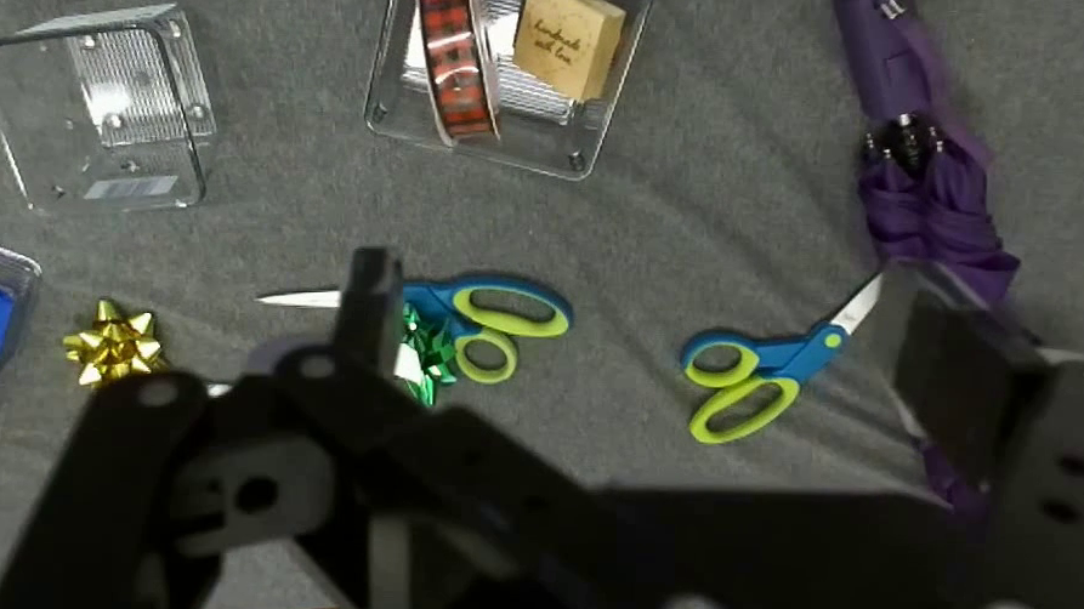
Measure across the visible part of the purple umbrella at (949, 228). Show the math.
Physical size ≈ 3.8 cm
Endpoints: (925, 238), (988, 213)
Size in the image = √((988 - 925)² + (238 - 213)²) = 68 px
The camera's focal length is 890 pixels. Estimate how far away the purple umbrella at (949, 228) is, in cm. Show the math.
Depth = focal length × physical size / size in the image = 890 × 3.8 / 68 = 49.7 cm
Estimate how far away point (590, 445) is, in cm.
65.2
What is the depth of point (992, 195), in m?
0.551
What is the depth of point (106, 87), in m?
0.463
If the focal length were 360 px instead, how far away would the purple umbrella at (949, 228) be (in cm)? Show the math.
Depth = focal length × physical size / size in the image = 360 × 3.8 / 68 = 20.1 cm
